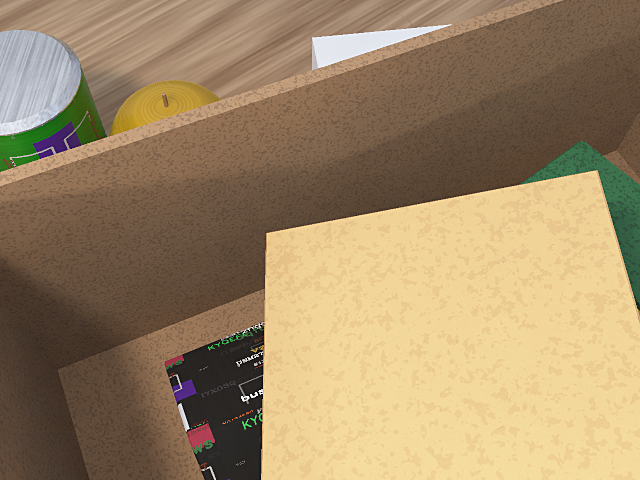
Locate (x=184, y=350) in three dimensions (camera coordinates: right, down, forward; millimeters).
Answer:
(-78, 64, 425)

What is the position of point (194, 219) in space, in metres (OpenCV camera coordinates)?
(-0.060, -0.010, 0.354)

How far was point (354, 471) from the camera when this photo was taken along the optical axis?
10.28 inches

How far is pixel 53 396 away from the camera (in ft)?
1.236

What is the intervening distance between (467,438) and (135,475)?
0.207m

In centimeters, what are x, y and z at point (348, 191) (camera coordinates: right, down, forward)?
(1.5, -2.6, 39.5)

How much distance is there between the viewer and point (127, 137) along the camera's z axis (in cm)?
29.3

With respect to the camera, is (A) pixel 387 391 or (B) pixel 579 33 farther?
(B) pixel 579 33

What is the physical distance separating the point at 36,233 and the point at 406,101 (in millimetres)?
177

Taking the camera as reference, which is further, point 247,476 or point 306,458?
point 247,476

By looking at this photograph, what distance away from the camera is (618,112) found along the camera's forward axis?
45.7cm

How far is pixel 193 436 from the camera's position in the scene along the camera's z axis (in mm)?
300

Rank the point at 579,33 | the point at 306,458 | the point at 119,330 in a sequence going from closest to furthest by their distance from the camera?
the point at 306,458, the point at 579,33, the point at 119,330

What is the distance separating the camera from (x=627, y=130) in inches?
19.11

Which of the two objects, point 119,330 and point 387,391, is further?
point 119,330

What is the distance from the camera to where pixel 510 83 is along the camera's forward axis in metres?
0.376

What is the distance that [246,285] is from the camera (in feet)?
1.420

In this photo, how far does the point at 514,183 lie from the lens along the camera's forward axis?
47.7 centimetres

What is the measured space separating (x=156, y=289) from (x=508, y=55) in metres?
0.215

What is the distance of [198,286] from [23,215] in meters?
0.127

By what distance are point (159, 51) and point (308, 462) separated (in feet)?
1.230

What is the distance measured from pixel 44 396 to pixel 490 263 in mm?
220

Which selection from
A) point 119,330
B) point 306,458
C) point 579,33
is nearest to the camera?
point 306,458
